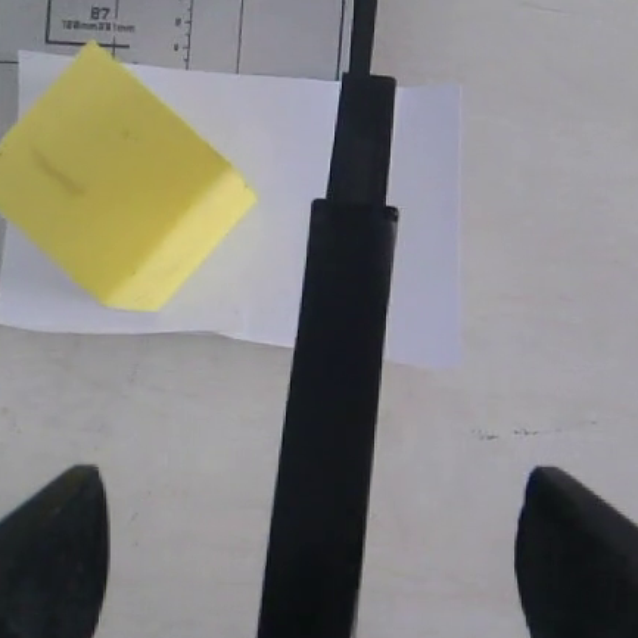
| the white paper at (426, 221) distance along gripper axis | 17.2 centimetres |
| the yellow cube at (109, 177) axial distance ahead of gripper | 12.6 centimetres |
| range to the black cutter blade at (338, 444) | 14.3 centimetres |
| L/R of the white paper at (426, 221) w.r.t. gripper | Right |
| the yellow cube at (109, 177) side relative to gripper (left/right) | Left |
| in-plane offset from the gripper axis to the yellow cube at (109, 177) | Left 6.3 centimetres / up 3.7 centimetres |
